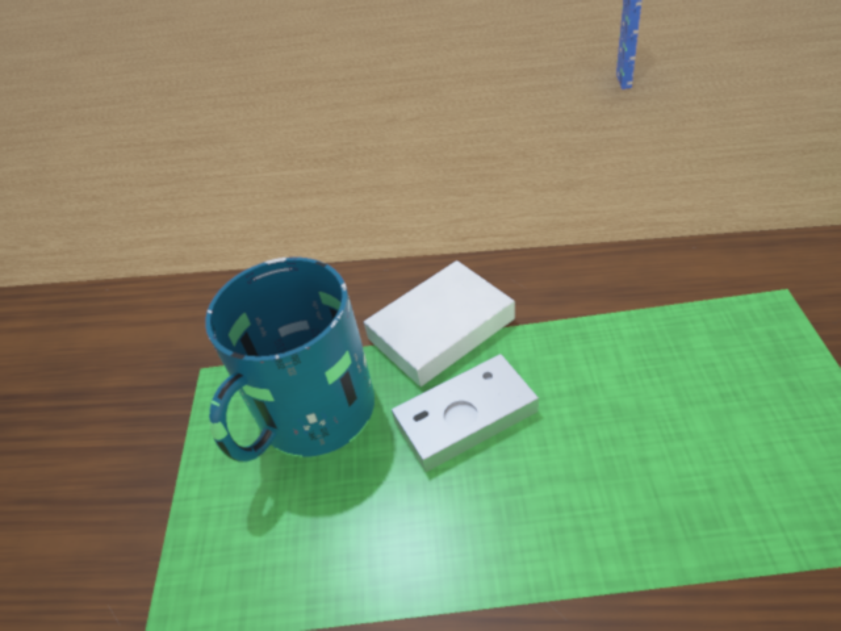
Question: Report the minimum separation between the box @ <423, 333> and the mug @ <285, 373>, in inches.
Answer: 0.9

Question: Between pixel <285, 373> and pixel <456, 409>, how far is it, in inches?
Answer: 5.0

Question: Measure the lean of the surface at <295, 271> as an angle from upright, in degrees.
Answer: 0

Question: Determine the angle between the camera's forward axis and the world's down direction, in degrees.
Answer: 44

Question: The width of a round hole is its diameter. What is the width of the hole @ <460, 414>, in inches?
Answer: 0.9

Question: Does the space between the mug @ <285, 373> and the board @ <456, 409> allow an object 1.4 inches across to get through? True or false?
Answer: false

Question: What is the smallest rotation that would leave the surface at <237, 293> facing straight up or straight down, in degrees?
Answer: 90

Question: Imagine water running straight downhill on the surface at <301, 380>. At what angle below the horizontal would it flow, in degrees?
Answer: 90

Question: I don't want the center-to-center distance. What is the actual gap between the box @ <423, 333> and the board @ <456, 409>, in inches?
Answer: 0.7

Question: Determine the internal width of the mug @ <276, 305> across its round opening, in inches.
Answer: 3.3

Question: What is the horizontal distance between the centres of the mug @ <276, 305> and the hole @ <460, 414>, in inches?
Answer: 4.3

